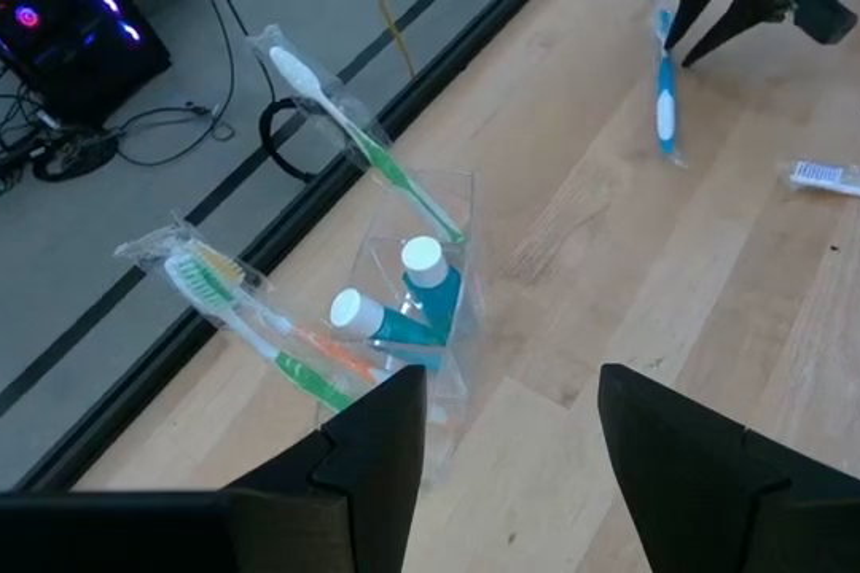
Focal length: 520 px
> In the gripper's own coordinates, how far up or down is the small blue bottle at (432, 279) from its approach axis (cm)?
3.5 down
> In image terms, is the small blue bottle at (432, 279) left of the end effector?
yes
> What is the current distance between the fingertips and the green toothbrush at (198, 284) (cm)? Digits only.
13.9
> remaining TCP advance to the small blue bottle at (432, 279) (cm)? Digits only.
17.3
